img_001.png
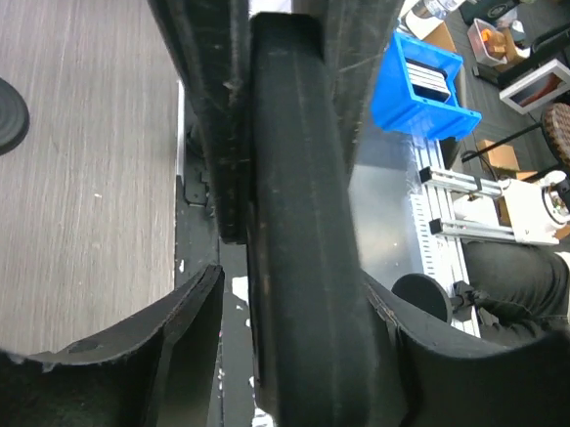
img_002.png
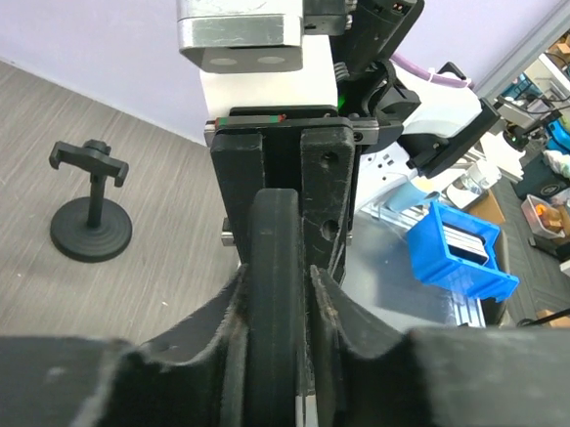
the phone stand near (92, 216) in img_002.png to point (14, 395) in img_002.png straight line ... 58.7 cm
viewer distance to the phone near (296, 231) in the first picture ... 5.1 cm
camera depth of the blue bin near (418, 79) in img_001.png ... 77.3 cm
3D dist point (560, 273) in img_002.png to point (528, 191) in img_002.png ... 71.6 cm
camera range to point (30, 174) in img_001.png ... 45.3 cm
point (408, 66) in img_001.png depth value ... 76.6 cm
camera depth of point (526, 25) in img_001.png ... 315.3 cm
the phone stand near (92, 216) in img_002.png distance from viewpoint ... 55.8 cm
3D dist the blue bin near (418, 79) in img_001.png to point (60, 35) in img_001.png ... 62.7 cm
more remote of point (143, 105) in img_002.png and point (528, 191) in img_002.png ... Point (528, 191) in img_002.png
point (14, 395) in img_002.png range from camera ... 3.0 cm
